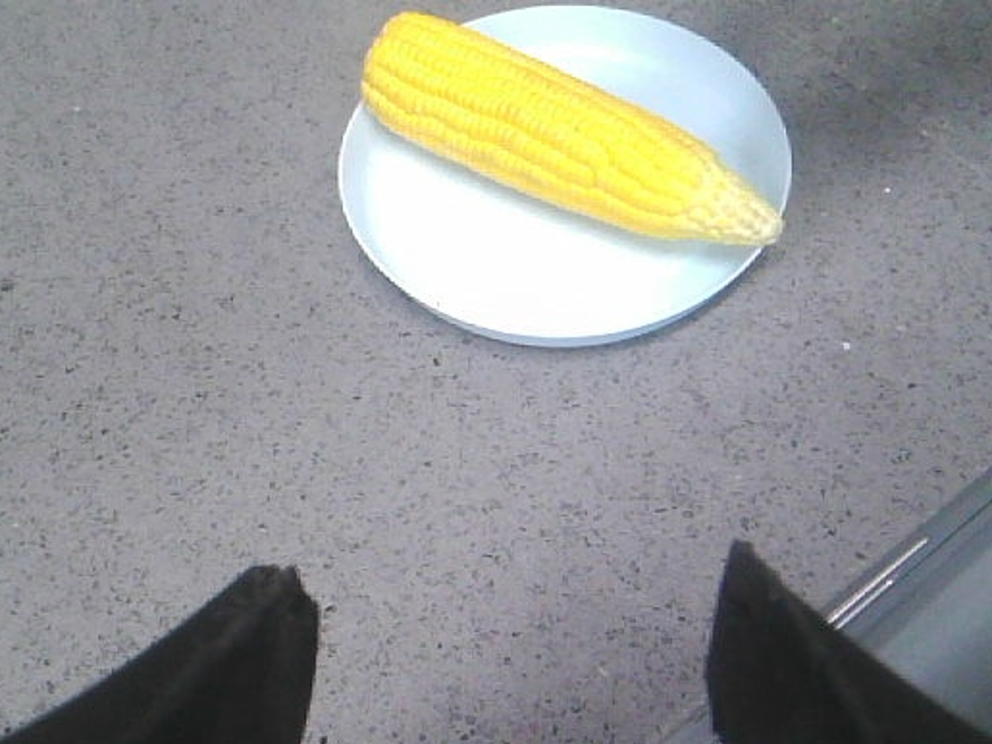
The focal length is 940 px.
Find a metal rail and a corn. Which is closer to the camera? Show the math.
Metal rail: pixel (935, 561), depth ~ 31.3 cm
Corn: pixel (559, 145), depth ~ 35.7 cm
Depths: 31.3 < 35.7
Answer: metal rail
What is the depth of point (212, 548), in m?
0.327
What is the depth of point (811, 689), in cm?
9.3
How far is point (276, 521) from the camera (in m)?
0.331
